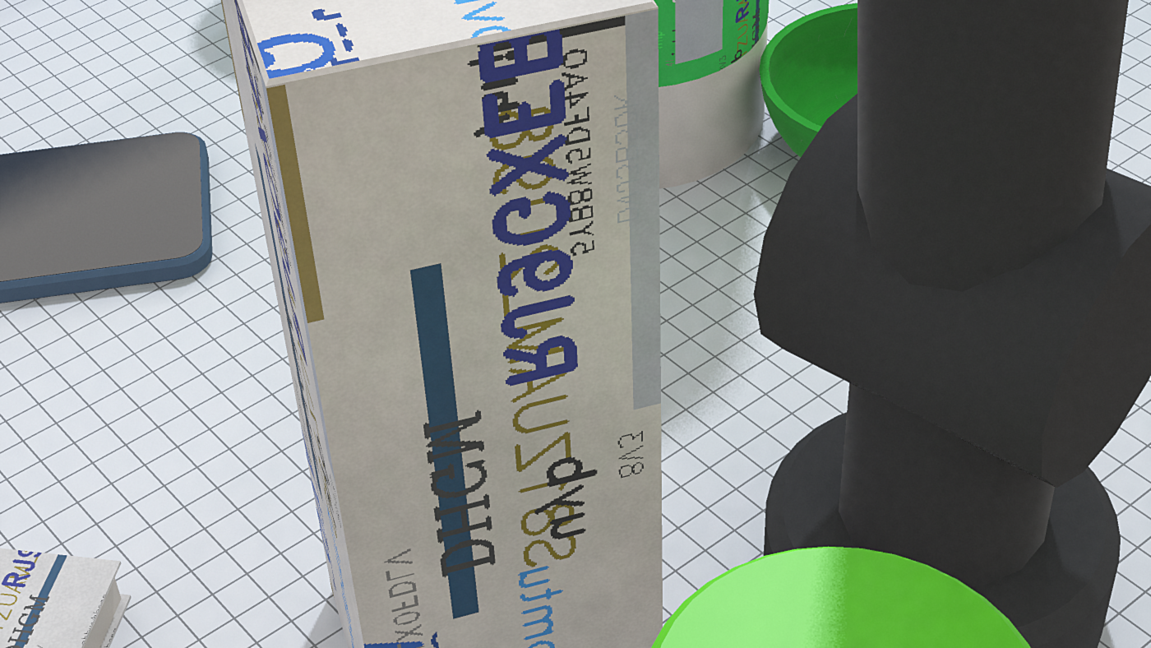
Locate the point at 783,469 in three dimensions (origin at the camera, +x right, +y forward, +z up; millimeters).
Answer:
(52, 475, -37)

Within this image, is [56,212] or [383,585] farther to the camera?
[56,212]

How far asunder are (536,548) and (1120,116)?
32.5 cm

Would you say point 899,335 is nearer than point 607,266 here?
No

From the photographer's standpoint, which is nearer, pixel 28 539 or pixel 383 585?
pixel 383 585

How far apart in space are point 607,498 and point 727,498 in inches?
4.75

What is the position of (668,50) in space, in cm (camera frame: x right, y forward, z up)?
(2.9, 58.0, 8.4)

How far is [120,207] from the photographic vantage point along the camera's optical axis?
60.4cm

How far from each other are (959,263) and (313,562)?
0.207 metres

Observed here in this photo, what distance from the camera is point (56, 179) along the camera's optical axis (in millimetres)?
616

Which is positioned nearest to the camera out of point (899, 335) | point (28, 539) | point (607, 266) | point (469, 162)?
point (469, 162)

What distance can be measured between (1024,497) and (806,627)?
117 millimetres

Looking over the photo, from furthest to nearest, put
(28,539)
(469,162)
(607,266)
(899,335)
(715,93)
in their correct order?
(715,93) > (28,539) > (899,335) > (607,266) > (469,162)

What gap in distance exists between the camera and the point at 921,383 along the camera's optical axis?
39.1 centimetres

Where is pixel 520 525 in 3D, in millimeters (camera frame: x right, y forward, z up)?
(-11, 394, -42)

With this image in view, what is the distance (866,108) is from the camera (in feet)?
1.212

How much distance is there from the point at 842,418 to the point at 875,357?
90 mm

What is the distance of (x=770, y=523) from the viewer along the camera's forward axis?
1.518 ft

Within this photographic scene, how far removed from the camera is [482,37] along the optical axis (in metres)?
0.315

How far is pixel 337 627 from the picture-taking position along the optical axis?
484 mm

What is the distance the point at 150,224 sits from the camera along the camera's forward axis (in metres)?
0.597

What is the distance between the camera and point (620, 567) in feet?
1.355

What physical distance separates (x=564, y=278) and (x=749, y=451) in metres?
0.184
